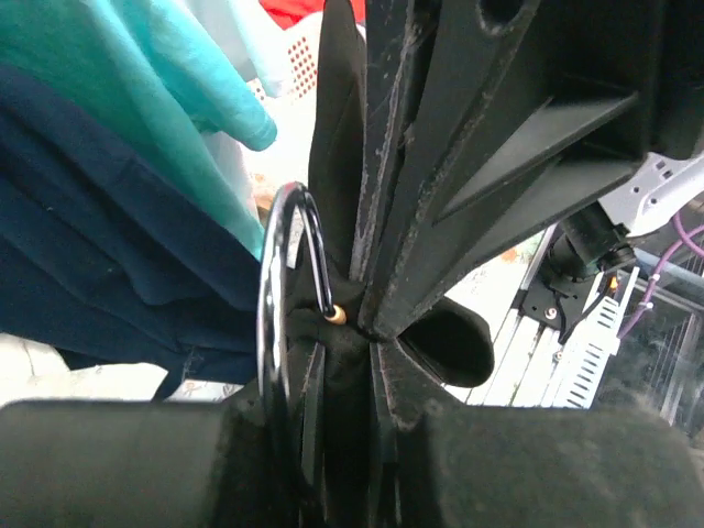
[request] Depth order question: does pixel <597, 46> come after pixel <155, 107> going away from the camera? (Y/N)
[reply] N
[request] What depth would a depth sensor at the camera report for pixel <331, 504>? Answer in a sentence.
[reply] The camera is separated from pixel <331, 504> by 9.7 cm.
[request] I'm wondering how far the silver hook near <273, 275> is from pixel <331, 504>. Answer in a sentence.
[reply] Pixel <331, 504> and the silver hook near <273, 275> are 5.9 cm apart.
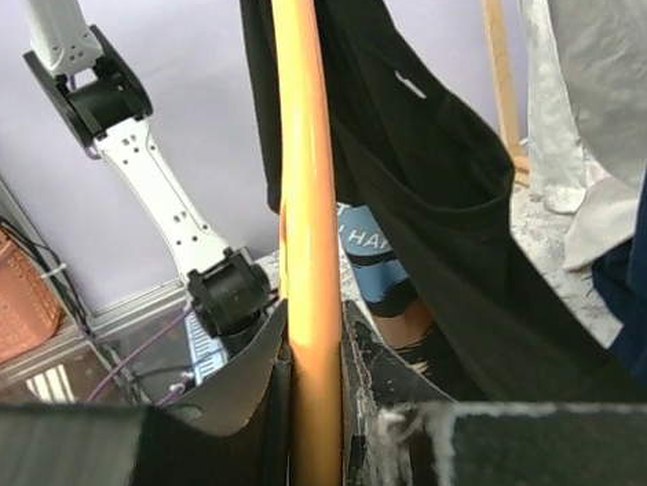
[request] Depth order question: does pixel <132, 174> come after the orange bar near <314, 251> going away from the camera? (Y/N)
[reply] Y
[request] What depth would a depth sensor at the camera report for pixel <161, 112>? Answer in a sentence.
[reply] The camera is separated from pixel <161, 112> by 83.8 cm.
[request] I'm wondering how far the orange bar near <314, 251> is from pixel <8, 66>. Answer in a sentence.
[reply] Pixel <8, 66> and the orange bar near <314, 251> are 79.5 cm apart.
